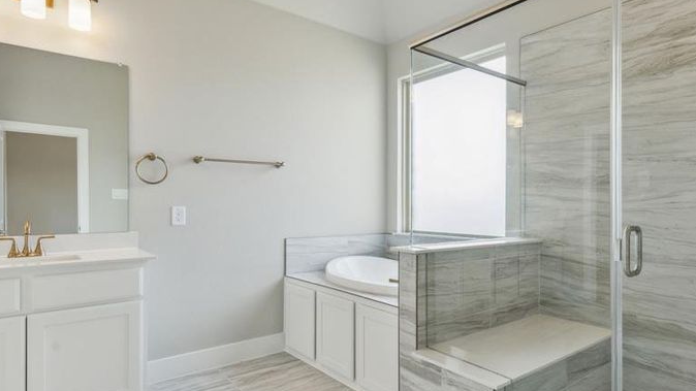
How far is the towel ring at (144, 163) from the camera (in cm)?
262.2
